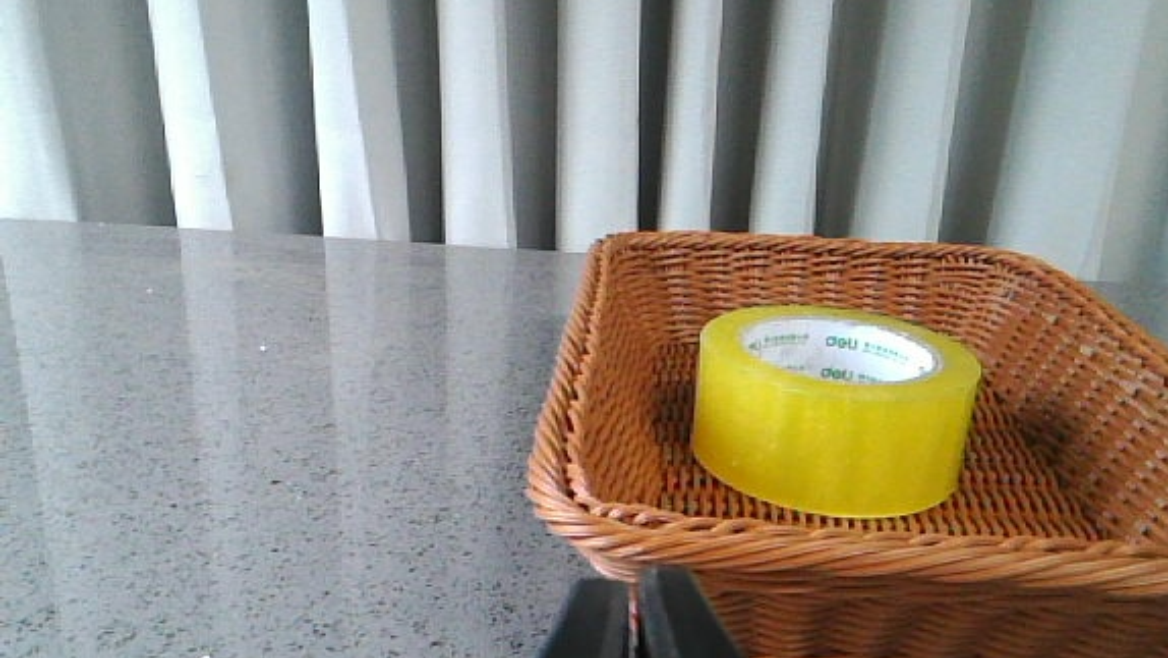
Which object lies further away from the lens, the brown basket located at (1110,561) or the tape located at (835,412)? tape
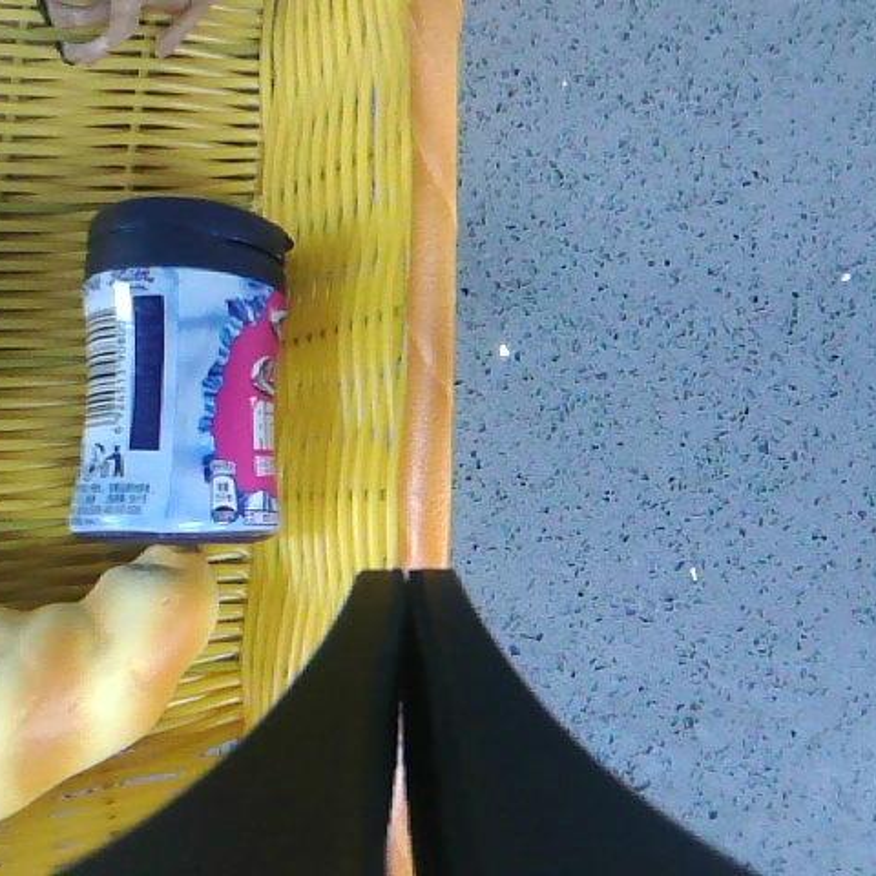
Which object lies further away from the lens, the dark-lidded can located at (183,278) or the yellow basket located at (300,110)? yellow basket
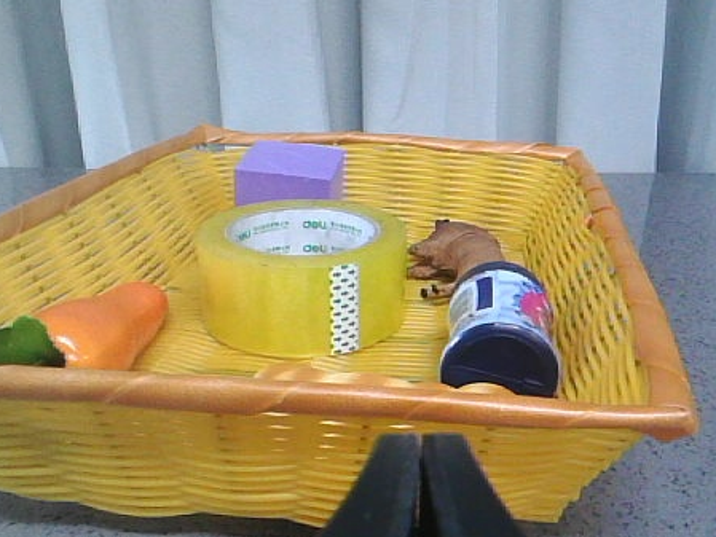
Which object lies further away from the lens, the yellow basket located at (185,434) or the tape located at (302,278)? tape
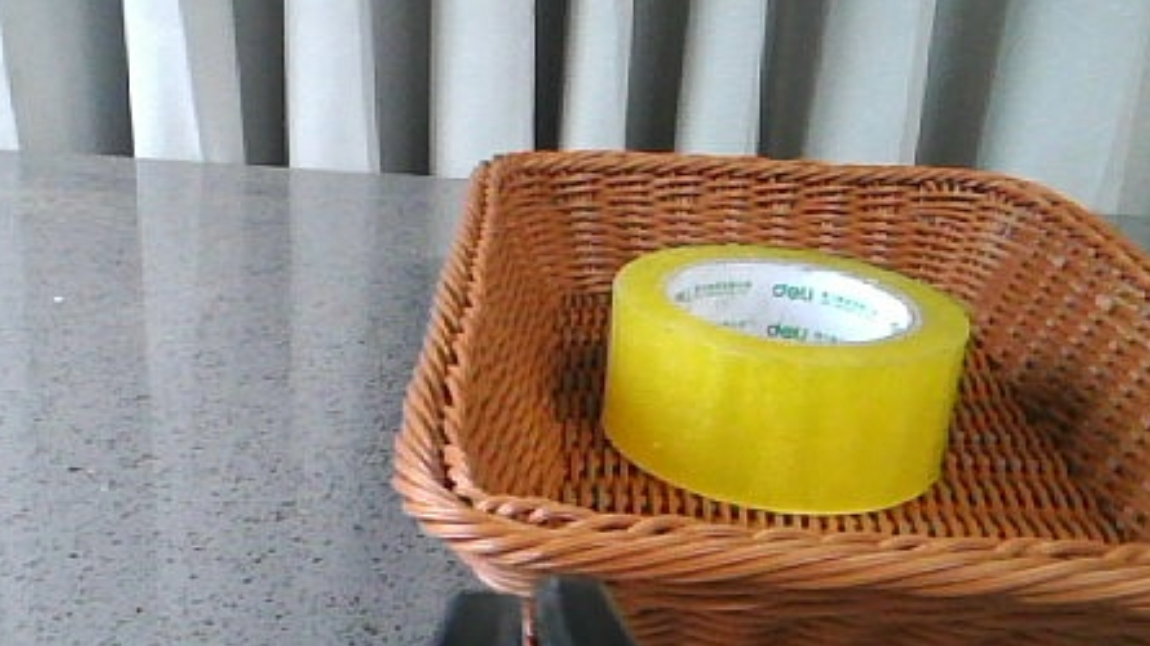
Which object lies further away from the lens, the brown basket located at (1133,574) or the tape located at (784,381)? tape
